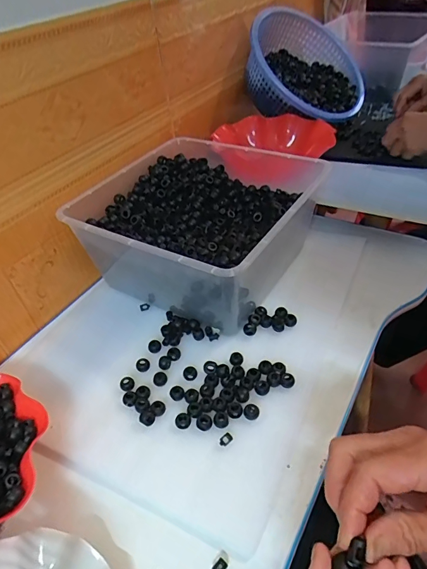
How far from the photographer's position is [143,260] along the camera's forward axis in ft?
1.620

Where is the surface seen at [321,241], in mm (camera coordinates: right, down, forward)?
(190, -75, 679)

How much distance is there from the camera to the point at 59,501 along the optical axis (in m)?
0.394

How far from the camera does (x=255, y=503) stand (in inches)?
14.66

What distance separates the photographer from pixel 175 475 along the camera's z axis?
398 millimetres

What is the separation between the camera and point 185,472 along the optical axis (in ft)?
1.307

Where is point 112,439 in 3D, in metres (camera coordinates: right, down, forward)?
(-0.115, 0.177, 0.433)

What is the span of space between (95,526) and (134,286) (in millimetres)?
320

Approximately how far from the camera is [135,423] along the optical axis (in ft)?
1.439

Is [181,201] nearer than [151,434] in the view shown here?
No

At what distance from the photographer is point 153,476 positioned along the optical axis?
15.75 inches

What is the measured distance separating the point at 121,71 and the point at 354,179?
0.480m

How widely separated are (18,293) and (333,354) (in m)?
0.440

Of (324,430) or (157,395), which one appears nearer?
(324,430)

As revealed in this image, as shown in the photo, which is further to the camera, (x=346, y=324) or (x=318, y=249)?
(x=318, y=249)

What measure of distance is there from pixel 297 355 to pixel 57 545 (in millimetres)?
329

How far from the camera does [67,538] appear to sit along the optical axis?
0.348 metres

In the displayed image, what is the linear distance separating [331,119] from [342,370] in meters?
0.547

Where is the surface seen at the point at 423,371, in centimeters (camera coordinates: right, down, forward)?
(63.0, 26.2, 114.6)

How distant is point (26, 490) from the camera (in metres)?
0.353

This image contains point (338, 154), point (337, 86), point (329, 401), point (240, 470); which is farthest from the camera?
point (337, 86)

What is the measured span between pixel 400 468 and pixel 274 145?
72.1cm

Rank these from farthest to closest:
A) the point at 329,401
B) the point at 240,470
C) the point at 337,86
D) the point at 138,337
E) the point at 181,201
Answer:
the point at 337,86 > the point at 181,201 > the point at 138,337 > the point at 329,401 > the point at 240,470
